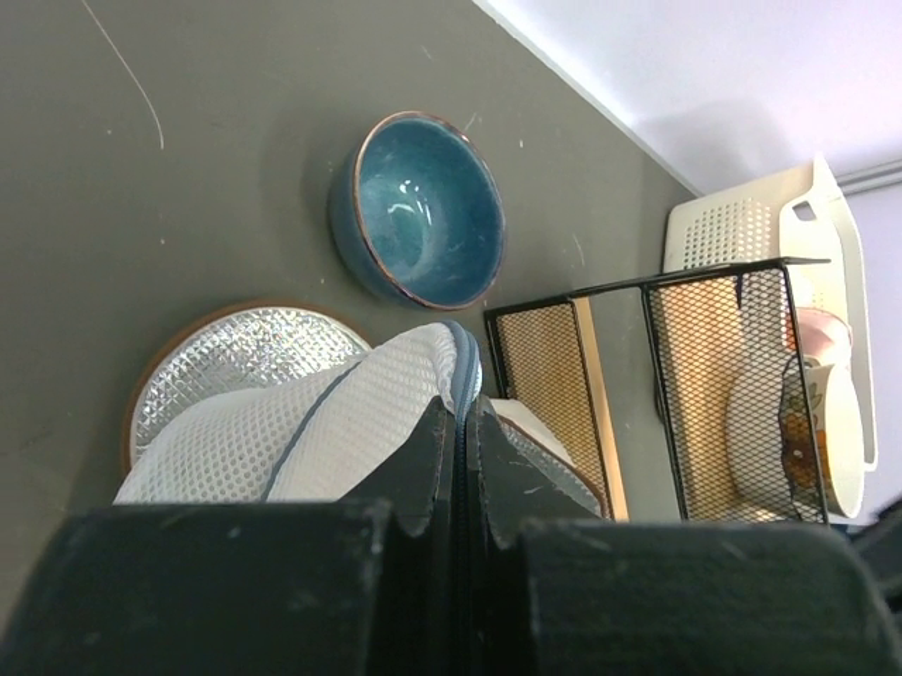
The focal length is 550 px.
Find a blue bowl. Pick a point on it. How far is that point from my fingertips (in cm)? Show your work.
Where the fingertips would meet: at (461, 409), depth ≈ 14.9 cm
Blue bowl: at (415, 203), depth ≈ 43.9 cm
Ahead = object depth - fingertip depth = 43.9 - 14.9 = 29.0 cm
Right of the fingertips ≈ -3.5 cm
Down from the fingertips ≈ -12.7 cm
Straight-line distance = sqrt(ahead^2 + right^2 + down^2) = sqrt(29.0^2 + (-3.5)^2 + (-12.7)^2) = 31.9 cm
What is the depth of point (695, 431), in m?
0.41
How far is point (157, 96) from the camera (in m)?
0.32
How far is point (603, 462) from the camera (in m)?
0.44
